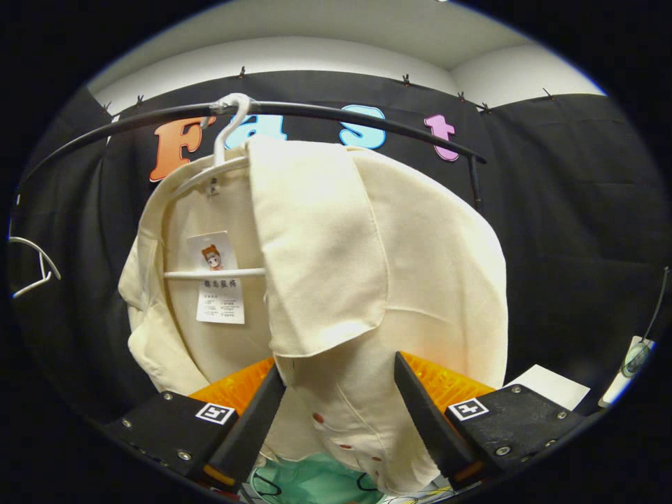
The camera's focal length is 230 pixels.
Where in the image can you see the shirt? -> 376,265
